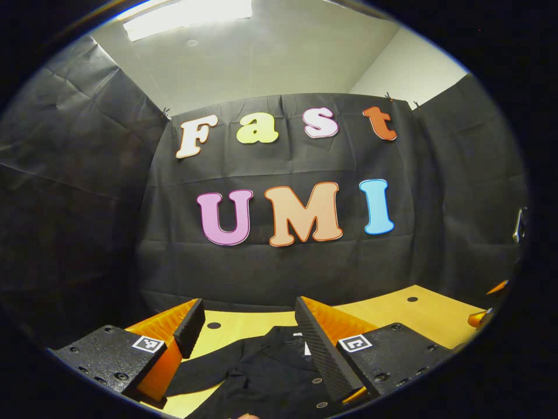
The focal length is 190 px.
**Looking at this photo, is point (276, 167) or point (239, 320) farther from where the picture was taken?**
Point (276, 167)

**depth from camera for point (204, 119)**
96.6 cm

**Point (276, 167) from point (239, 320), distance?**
77.9 cm

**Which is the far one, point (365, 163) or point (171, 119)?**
Point (171, 119)

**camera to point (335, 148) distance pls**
85.0 cm

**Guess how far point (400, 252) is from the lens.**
71.3 cm

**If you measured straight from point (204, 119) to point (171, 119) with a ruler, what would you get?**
30.8 cm

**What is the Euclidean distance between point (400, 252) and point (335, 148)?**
65.3 cm

